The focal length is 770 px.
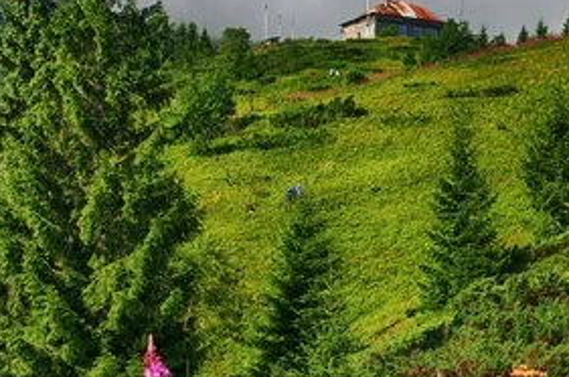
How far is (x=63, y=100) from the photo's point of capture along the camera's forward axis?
17445 mm

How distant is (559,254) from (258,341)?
11231mm

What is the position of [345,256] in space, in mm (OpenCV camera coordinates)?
(2606, 2903, 33017)

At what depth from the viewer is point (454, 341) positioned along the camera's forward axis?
1899 cm

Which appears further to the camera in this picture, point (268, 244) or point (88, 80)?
point (268, 244)

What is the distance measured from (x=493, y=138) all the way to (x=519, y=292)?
906 inches

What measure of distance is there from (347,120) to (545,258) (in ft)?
86.9

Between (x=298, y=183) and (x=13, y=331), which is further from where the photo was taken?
(x=298, y=183)

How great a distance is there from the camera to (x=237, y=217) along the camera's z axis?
39.1 metres

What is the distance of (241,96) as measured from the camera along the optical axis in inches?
2619

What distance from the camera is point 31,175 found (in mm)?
16481

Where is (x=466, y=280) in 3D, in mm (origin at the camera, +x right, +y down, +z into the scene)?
(5853, 2965, 24317)

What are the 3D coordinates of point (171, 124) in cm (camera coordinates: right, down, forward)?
(-240, -137, 1753)

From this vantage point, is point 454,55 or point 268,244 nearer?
point 268,244

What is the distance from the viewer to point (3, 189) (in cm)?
1731

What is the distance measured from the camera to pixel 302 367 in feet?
56.9

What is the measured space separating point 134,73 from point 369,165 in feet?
83.7

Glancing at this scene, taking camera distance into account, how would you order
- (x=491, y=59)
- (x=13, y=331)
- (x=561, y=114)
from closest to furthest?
(x=13, y=331)
(x=561, y=114)
(x=491, y=59)

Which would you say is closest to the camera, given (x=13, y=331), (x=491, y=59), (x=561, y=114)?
(x=13, y=331)

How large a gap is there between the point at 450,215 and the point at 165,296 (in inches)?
519

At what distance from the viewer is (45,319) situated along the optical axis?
50.2 ft

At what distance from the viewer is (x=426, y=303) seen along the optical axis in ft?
82.8

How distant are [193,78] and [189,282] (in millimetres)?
39762
